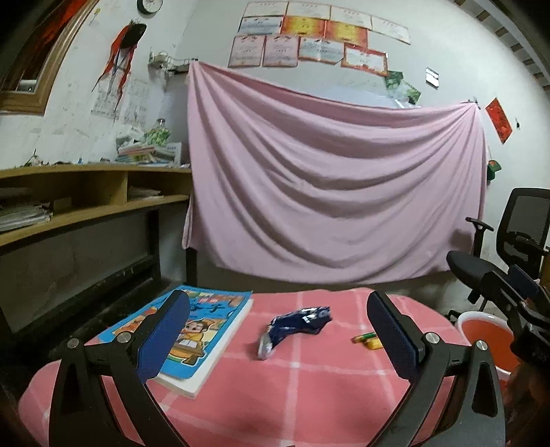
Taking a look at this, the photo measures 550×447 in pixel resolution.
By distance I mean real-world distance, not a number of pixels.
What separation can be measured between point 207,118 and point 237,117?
0.150 meters

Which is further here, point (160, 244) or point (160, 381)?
point (160, 244)

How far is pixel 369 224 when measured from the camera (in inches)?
39.55

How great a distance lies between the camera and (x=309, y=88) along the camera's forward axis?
92.9 centimetres

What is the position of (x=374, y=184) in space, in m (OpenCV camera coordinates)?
(0.494, -0.240, 0.963)

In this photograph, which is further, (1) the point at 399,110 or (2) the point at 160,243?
(2) the point at 160,243

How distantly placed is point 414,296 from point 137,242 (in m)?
1.750

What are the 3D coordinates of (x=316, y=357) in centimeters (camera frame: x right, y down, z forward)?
(4.6, 14.6, 21.3)

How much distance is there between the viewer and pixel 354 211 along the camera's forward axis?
998 millimetres

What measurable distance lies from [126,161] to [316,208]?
0.941 metres

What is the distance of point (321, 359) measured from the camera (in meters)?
0.210

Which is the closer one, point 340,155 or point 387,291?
point 340,155

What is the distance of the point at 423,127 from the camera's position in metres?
0.868

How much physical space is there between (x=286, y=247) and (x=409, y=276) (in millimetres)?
728

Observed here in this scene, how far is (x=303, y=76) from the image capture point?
917mm

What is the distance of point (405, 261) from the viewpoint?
1006 mm

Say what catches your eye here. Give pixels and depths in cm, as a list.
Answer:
- pink checked cloth-covered table [309,395]: 15.7 cm

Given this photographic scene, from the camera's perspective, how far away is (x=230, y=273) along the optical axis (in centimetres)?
116.3
